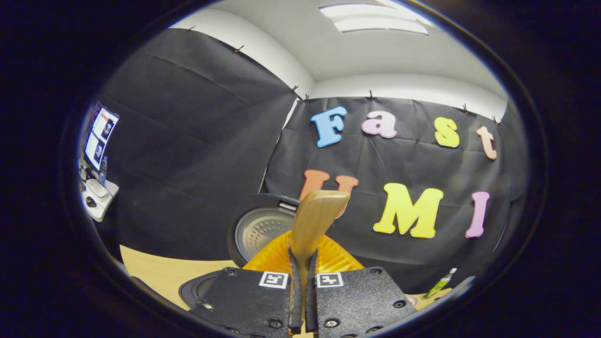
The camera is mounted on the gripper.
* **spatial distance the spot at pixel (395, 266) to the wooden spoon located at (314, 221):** 79.6 cm
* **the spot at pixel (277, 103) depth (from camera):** 102.1 cm
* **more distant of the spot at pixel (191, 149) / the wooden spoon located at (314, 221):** the spot at pixel (191, 149)
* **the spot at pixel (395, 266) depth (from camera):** 49.8 cm
